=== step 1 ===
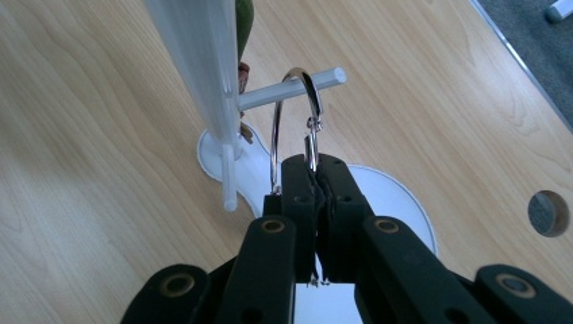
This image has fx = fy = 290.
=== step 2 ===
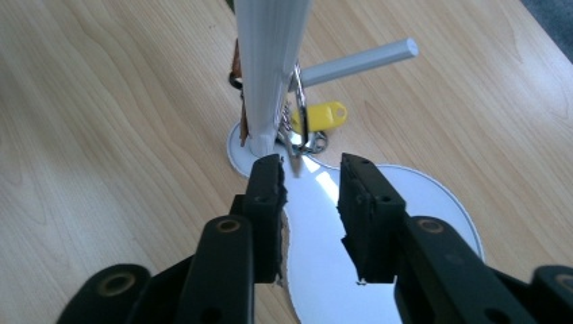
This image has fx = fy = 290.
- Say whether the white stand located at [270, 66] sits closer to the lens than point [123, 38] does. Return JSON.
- {"value": true}
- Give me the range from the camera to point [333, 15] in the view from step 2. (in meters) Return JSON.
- {"value_m": 0.289}
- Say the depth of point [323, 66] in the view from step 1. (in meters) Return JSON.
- {"value_m": 0.299}
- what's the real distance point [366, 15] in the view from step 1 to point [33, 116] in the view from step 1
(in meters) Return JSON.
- {"value_m": 0.337}
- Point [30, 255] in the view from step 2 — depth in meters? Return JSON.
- {"value_m": 0.234}
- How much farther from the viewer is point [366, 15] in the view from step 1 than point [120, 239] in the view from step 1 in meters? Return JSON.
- {"value_m": 0.058}
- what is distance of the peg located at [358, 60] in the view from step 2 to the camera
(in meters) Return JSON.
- {"value_m": 0.112}
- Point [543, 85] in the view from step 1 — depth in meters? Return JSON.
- {"value_m": 1.031}
